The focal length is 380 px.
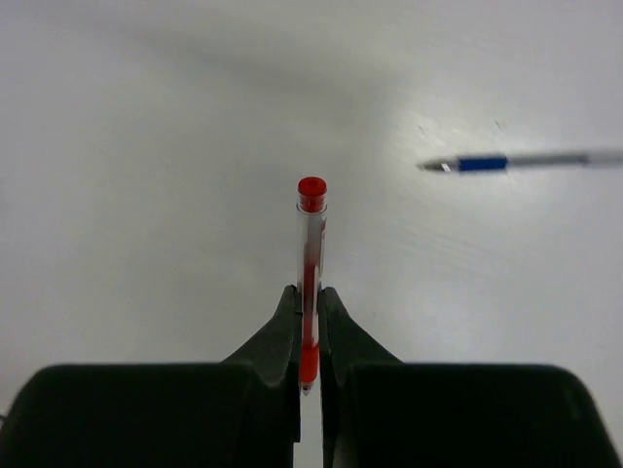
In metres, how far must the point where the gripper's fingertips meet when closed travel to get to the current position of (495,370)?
0.116

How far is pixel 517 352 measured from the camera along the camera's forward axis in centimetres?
28.6

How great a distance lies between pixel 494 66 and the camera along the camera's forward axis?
0.231m

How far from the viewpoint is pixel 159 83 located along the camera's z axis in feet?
0.851

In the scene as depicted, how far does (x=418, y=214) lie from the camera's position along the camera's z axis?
0.866 ft

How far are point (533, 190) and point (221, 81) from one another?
219 mm

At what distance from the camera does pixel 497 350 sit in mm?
287

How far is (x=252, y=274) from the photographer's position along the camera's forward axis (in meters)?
0.293

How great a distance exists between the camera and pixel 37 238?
0.308 m

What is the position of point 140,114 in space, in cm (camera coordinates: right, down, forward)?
(-12.5, -8.7, 26.8)

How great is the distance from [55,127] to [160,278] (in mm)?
134

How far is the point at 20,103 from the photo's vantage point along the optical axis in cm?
27.6

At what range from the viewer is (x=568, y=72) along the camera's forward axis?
0.227 metres

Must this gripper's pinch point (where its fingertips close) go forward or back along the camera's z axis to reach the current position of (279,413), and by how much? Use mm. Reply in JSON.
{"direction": "back", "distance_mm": 98}

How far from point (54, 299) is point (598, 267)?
423 millimetres

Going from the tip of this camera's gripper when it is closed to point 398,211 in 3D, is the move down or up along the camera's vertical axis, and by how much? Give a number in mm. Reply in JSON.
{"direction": "up", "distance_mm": 41}

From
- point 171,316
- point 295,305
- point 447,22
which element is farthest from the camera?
point 171,316

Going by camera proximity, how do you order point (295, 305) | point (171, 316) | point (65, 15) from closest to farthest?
point (295, 305), point (65, 15), point (171, 316)

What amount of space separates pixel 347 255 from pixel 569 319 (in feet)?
0.547

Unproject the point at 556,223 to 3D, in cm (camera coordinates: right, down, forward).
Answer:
(15.9, -1.0, 25.4)

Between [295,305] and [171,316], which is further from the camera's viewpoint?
[171,316]

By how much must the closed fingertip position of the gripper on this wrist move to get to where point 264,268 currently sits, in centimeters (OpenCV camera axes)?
(-3.8, 0.1, 14.2)

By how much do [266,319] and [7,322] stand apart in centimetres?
23.9

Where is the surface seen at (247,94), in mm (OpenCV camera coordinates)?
(-47, -96, 254)

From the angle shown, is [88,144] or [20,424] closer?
[20,424]

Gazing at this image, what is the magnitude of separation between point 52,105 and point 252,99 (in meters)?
0.150

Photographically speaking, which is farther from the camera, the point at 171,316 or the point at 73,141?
the point at 171,316
